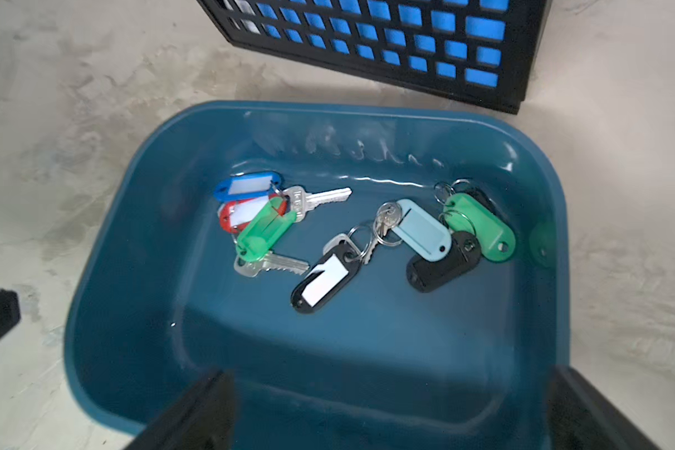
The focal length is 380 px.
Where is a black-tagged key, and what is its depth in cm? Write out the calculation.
Position in the image: (426, 275)
Edge pixels: (410, 283), (478, 241)
Span in the image = √((478 − 410)² + (283 − 241)²) = 80 px
Actual span ≈ 4.9 cm
Distance from the camera = focal length × actual span / span in the image = 380 × 4.9 / 80 = 23.3 cm
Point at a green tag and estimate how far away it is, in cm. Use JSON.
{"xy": [467, 217], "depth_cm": 23.5}
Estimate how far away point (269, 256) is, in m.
0.257
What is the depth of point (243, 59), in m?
0.338
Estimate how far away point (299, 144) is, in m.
0.259
